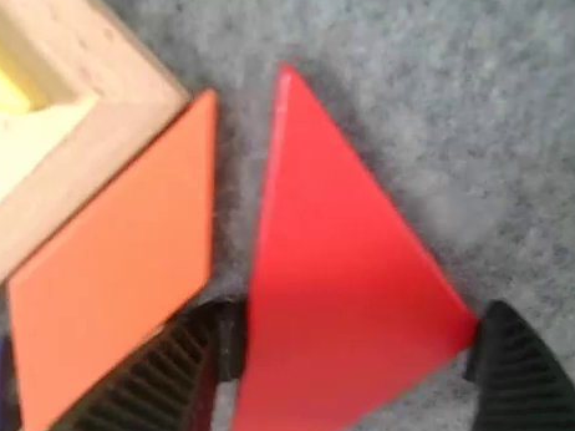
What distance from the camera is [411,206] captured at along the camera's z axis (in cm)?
10.7

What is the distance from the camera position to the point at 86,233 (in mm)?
95

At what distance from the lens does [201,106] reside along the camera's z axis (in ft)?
0.294

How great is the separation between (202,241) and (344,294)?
1.11 inches

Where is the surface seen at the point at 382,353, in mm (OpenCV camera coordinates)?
(19, 27, 112)

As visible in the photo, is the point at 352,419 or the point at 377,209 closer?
the point at 377,209

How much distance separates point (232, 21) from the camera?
0.303ft

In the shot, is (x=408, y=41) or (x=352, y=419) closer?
(x=408, y=41)

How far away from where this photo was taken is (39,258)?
0.315ft

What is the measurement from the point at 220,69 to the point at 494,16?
0.047 meters

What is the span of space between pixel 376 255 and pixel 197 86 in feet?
0.142

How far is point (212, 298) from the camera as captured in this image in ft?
0.355

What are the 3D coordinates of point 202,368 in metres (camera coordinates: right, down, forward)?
(-0.015, 0.026, 0.097)

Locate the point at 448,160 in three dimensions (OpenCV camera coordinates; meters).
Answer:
(0.030, -0.010, 0.105)

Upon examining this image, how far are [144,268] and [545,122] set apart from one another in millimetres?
76

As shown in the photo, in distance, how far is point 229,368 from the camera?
0.351 feet

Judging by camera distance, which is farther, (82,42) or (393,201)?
(393,201)

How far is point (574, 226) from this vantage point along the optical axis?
11.2cm

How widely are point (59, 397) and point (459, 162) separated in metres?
0.087

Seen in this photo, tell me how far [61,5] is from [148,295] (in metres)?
0.049

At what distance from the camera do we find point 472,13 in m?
0.095
